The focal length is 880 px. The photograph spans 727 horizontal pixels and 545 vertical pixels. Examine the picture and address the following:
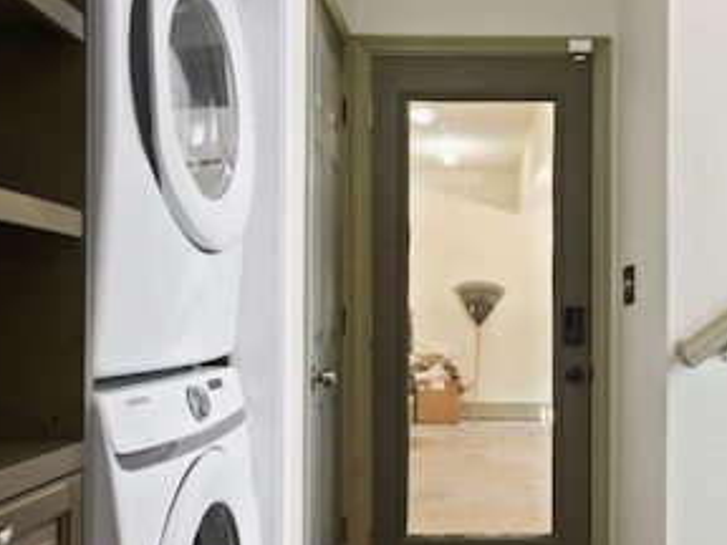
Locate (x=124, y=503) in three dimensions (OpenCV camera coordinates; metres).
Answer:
(-0.34, 0.33, 1.29)

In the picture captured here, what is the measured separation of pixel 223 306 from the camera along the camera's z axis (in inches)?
69.7

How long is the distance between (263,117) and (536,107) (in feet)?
4.85

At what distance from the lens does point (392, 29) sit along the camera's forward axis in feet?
10.8

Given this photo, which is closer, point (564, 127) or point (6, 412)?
point (6, 412)

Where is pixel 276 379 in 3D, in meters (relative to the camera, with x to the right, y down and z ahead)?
(-0.19, 0.25, 2.05)

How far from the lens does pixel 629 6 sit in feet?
9.68

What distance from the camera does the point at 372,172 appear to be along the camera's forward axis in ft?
10.8

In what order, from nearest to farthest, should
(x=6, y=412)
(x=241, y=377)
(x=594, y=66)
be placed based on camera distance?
1. (x=6, y=412)
2. (x=241, y=377)
3. (x=594, y=66)

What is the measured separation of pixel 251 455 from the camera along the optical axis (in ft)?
6.56

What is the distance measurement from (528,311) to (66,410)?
7.38ft

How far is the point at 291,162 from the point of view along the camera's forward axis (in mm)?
2241

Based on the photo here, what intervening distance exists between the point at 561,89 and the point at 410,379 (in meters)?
1.22

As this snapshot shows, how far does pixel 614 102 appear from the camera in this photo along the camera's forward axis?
316cm

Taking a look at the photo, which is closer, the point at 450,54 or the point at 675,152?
the point at 675,152

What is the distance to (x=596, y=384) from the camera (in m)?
3.15

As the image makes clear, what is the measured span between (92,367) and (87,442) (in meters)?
0.11

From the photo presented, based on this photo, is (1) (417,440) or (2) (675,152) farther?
(1) (417,440)

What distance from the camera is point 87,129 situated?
4.25 ft

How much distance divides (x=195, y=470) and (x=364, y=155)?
75.9 inches

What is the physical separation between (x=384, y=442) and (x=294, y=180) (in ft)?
4.36

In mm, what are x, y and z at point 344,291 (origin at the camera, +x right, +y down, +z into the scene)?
(-59, 72, 3196)

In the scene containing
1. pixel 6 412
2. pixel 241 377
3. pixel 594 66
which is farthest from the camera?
pixel 594 66
